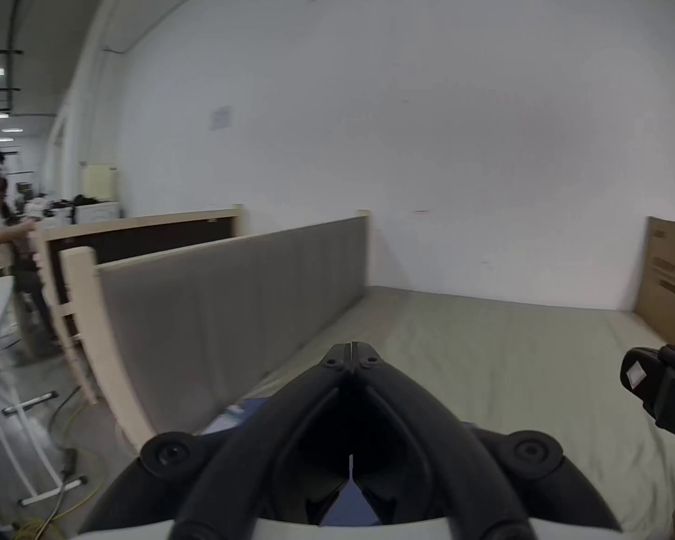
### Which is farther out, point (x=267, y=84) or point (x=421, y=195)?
point (x=267, y=84)

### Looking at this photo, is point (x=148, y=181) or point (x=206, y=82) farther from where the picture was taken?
point (x=148, y=181)

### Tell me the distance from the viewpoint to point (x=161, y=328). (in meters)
0.37

